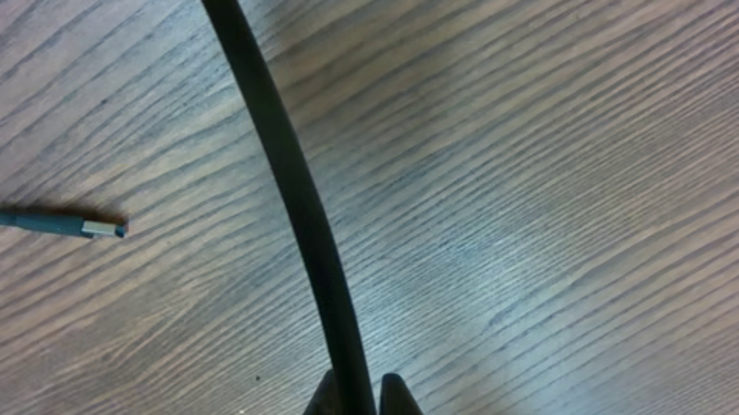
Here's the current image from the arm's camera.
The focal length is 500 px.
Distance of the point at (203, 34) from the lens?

Close to 7.4 in.

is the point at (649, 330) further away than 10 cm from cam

Yes

